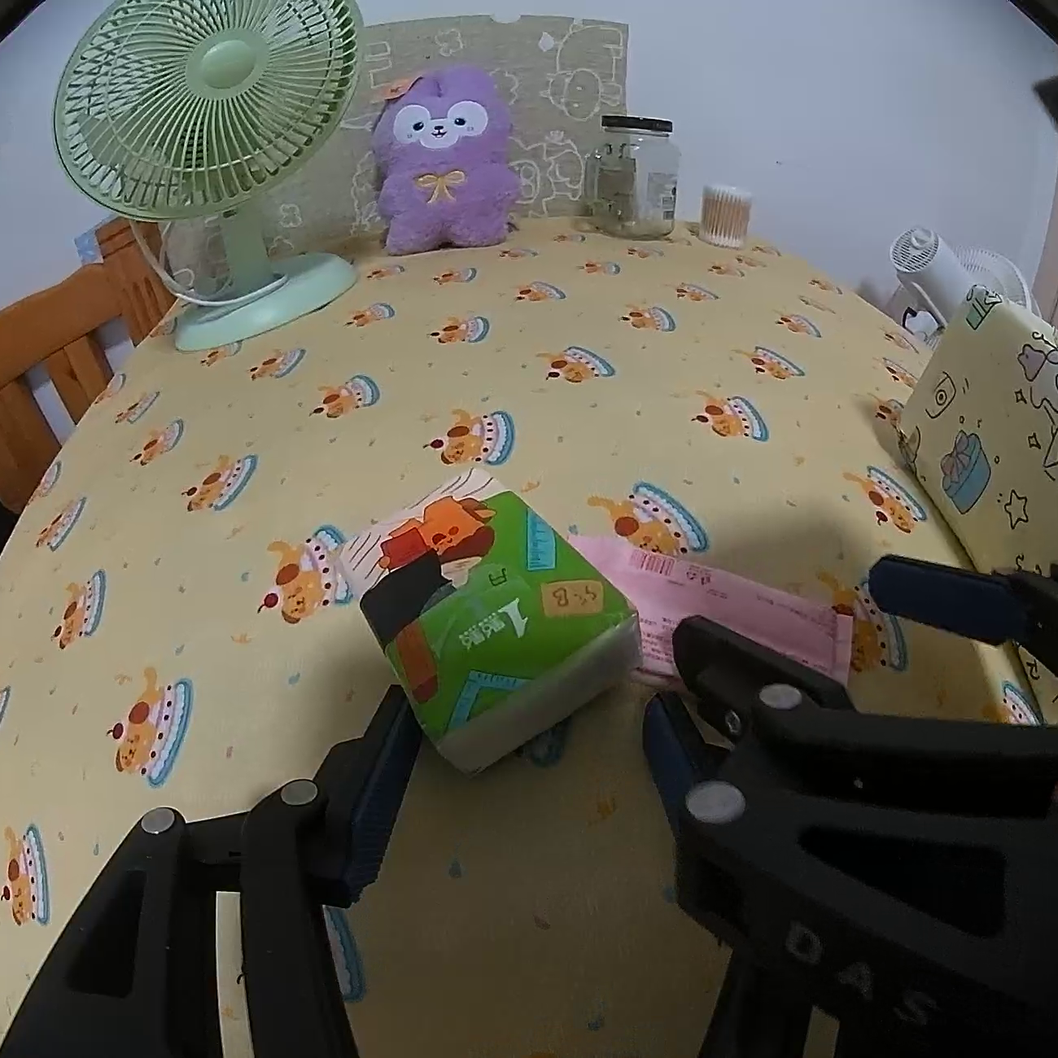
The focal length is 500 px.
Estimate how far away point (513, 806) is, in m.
0.111
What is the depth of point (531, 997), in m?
0.081
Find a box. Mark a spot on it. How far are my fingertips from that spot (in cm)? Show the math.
Where the fingertips would meet: at (525, 699), depth ~ 13.1 cm
Box: at (500, 630), depth ~ 10.9 cm
Forward = object depth - fingertip depth = 10.9 - 13.1 = -2.2 cm
Right of the fingertips ~ -0.5 cm
Down from the fingertips ~ -2.1 cm
Total distance = sqrt(forward**2 + right**2 + down**2) = sqrt((-2.2)**2 + (-0.5)**2 + (-2.1)**2) = 3.1 cm
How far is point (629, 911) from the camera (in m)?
0.093
